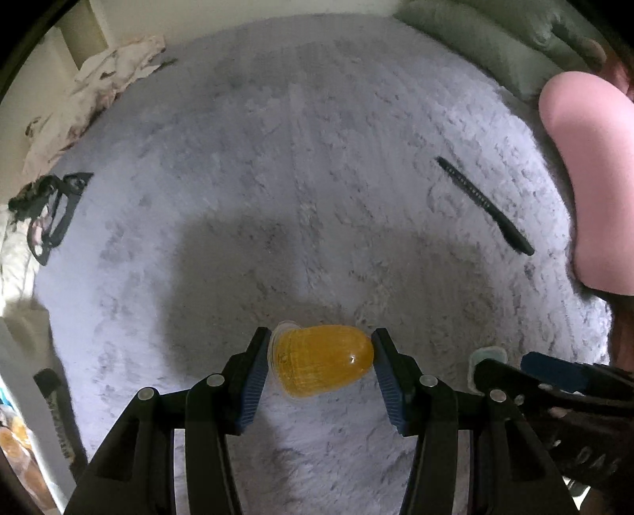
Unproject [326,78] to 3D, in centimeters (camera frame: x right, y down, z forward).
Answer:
(0.7, -28.5, 28.1)

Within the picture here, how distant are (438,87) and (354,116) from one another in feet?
0.65

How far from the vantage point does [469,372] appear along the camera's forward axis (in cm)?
15.2

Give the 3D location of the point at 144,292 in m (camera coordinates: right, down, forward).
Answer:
(-0.159, 0.020, 0.176)

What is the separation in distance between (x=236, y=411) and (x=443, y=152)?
11.31 inches

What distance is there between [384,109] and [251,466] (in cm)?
38.7

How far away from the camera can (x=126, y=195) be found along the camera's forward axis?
8.38 inches

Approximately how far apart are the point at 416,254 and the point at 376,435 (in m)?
0.14

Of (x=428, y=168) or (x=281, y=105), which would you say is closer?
(x=428, y=168)

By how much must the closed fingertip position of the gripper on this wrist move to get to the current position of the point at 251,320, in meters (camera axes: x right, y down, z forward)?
(-0.050, 0.002, 0.039)

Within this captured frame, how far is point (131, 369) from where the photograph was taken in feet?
0.50

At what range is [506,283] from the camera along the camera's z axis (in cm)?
17.4

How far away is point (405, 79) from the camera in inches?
11.25

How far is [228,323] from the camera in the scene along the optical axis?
169mm

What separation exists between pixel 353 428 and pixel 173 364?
0.14 m

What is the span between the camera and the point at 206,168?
0.22 m

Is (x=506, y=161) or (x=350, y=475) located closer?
(x=350, y=475)

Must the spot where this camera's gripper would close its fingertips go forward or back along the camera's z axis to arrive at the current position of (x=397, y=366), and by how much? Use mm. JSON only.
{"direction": "back", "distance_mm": 54}

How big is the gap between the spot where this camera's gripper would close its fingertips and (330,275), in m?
0.06

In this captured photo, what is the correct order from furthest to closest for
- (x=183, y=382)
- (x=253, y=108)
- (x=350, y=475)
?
(x=253, y=108) > (x=183, y=382) > (x=350, y=475)

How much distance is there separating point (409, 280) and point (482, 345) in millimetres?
83

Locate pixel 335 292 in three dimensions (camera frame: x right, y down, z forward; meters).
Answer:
(0.010, 0.016, 0.176)

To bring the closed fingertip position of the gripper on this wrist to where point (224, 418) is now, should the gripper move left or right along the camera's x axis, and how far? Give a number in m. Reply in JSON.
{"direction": "left", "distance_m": 0.029}

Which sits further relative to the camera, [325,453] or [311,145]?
[311,145]

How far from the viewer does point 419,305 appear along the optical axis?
17.1 centimetres

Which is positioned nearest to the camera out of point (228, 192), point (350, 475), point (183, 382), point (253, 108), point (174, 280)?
point (350, 475)

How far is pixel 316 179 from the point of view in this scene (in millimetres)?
210
